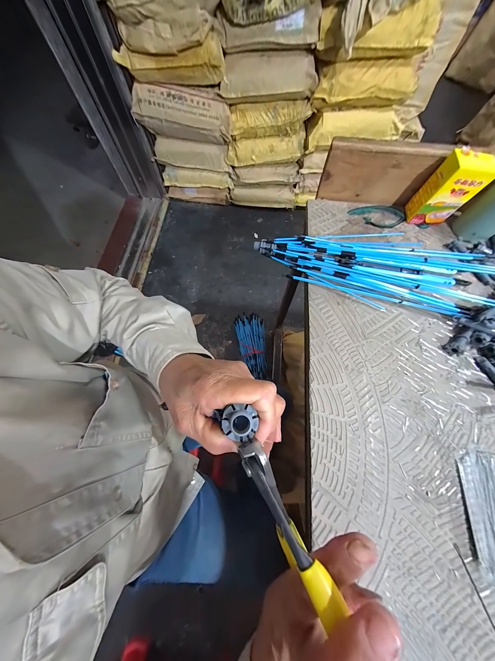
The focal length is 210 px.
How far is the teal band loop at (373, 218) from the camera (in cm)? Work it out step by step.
Opposite edges: (347, 213), (405, 218)
True size ≈ 11.3 cm
Apparent size = √((405 - 347)² + (218 - 213)²) = 58 px
Depth = focal length · true size / apparent size = 210 · 11.3 / 58 = 40.9 cm
